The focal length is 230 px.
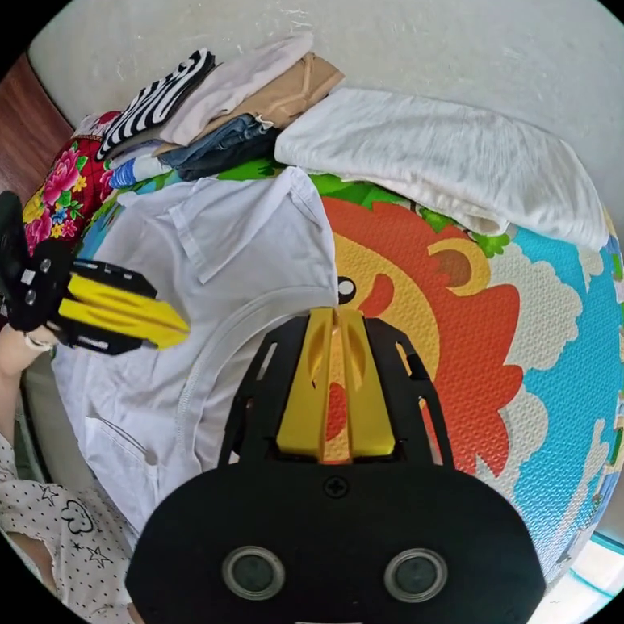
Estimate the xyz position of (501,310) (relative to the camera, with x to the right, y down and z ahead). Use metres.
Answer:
(0.222, -0.002, 0.210)

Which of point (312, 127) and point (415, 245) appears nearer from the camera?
point (415, 245)

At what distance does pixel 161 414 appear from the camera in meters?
0.260

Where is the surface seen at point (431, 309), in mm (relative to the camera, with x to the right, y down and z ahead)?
(136, -3, 237)

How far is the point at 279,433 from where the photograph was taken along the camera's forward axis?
0.063 m

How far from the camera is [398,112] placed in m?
0.322

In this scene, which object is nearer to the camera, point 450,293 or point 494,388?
point 494,388

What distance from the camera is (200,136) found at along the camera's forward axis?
1.268 feet

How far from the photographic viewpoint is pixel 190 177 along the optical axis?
1.662ft

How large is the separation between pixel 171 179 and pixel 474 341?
0.841 meters

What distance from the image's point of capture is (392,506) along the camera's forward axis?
0.039 m

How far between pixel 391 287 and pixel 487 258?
0.142 metres

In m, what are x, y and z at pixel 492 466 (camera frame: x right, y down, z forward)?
(0.183, 0.164, 0.155)

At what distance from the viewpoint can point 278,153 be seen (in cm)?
33.0

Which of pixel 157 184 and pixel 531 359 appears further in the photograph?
pixel 157 184

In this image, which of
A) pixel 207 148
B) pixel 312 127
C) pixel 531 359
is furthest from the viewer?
pixel 207 148

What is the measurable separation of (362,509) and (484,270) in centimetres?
30.0

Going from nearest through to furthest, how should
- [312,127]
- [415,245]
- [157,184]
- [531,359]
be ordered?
1. [531,359]
2. [415,245]
3. [312,127]
4. [157,184]

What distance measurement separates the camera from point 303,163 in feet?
1.044

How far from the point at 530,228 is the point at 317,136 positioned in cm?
35.8

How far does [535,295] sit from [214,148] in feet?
2.222

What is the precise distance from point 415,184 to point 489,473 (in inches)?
14.34

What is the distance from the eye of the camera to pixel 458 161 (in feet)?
0.769
